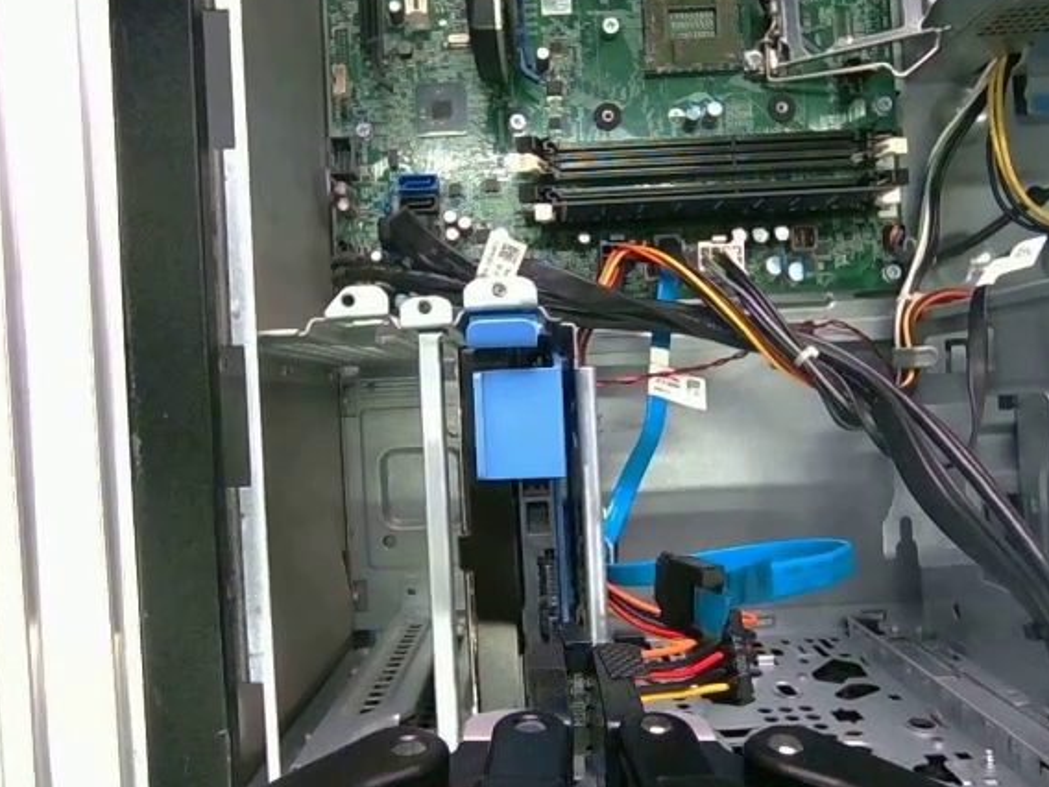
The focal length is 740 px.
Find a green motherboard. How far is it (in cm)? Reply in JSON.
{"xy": [634, 37], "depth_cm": 31.5}
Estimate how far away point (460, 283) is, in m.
0.26
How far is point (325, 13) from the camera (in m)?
0.32
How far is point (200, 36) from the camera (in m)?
0.16
